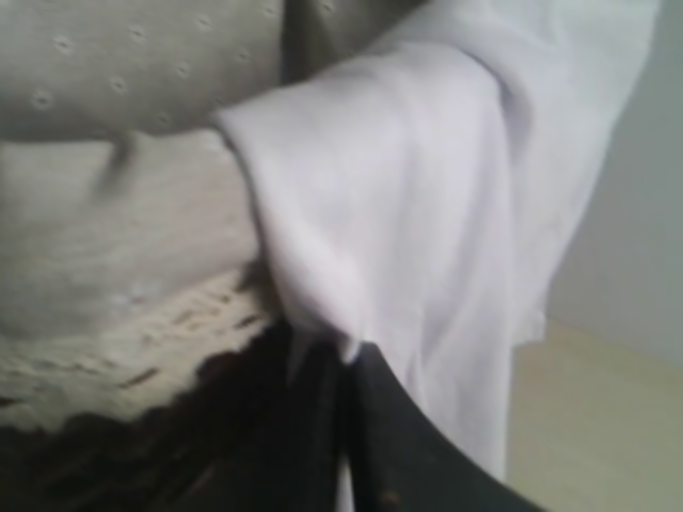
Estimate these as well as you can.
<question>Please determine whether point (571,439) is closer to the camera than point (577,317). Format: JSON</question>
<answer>{"estimate": true}</answer>
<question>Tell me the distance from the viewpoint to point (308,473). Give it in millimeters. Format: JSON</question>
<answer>{"estimate_mm": 68}</answer>
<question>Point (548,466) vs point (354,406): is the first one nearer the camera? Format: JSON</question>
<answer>{"estimate": false}</answer>
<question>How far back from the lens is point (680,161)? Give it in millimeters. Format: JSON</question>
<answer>{"estimate_mm": 466}</answer>
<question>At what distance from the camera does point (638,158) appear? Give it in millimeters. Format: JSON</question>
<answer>{"estimate_mm": 483}</answer>
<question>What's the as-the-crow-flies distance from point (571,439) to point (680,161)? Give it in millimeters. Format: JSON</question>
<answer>{"estimate_mm": 265}</answer>
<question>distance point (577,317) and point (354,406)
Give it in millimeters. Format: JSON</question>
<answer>{"estimate_mm": 565}</answer>
